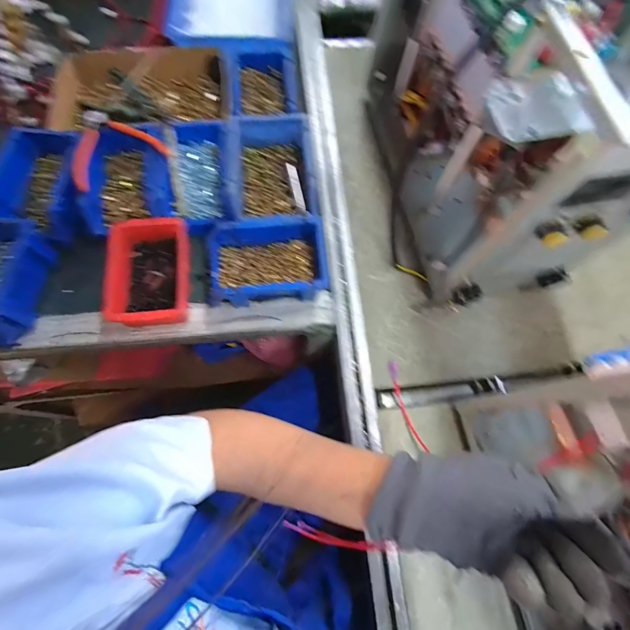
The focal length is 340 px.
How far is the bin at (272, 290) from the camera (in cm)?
48.6
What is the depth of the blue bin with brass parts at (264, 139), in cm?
52.0
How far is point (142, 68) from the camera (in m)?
0.529
